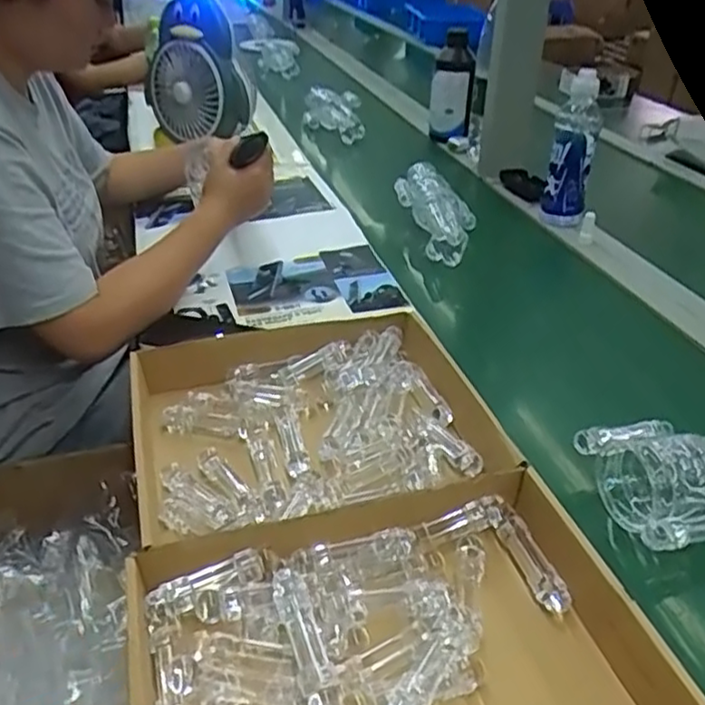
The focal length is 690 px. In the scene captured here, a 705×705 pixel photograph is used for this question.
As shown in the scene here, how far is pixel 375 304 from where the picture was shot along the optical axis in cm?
90.6

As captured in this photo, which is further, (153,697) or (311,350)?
(311,350)

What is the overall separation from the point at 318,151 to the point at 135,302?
3.373ft

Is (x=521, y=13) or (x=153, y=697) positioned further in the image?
(x=521, y=13)

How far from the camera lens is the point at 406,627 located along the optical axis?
474mm

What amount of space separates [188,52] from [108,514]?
1.00m

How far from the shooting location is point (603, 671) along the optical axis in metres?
0.47

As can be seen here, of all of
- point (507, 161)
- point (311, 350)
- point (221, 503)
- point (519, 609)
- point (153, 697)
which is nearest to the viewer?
point (153, 697)

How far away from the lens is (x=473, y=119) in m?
1.46

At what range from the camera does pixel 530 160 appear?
4.722 feet

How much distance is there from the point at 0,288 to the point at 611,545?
2.230ft

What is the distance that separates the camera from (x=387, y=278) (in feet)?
3.12

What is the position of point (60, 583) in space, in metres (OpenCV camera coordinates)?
(-0.322, 0.254, 0.760)

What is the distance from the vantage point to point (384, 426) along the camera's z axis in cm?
66.0

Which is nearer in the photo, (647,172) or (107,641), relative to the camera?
(107,641)

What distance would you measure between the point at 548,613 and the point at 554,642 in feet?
0.07

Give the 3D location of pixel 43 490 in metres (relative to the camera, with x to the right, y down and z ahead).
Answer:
(-0.362, 0.162, 0.808)

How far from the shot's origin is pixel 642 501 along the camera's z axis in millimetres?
597

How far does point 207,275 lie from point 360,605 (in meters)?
0.58

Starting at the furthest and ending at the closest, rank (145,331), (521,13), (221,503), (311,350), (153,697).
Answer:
(521,13)
(145,331)
(311,350)
(221,503)
(153,697)

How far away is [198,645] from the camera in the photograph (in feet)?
1.52

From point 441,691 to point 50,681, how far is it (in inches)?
14.70

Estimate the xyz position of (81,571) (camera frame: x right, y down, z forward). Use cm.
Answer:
(-30.5, 24.6, 77.5)
